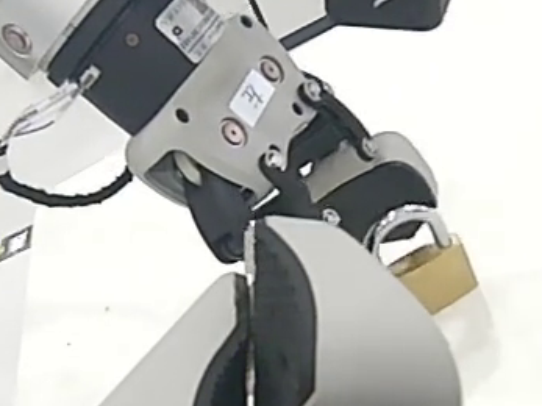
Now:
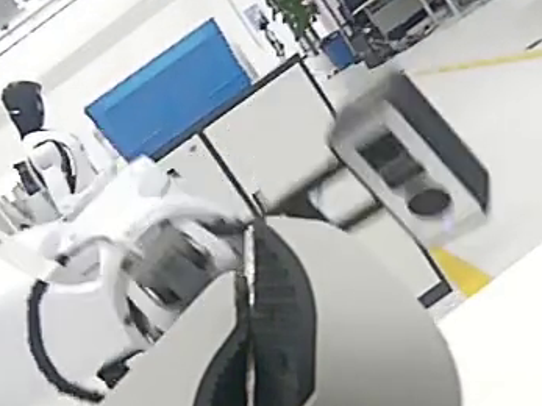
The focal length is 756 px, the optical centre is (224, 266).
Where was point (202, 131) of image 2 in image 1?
out of view
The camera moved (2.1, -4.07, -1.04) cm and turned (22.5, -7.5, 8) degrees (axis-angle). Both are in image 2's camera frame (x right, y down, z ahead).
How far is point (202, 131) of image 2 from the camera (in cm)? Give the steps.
Match in image 1: out of view, so can't triangulate
Depth by eye ~ 227.4 cm
